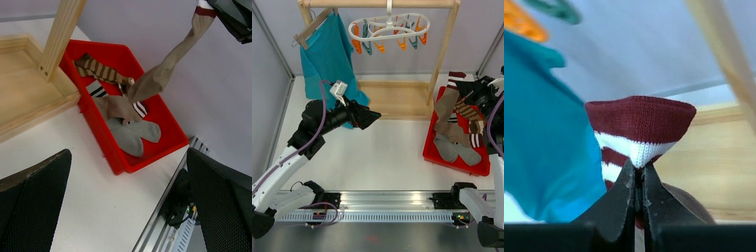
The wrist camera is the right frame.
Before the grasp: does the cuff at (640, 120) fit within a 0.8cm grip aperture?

no

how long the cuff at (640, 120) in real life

It's 5.1cm long.

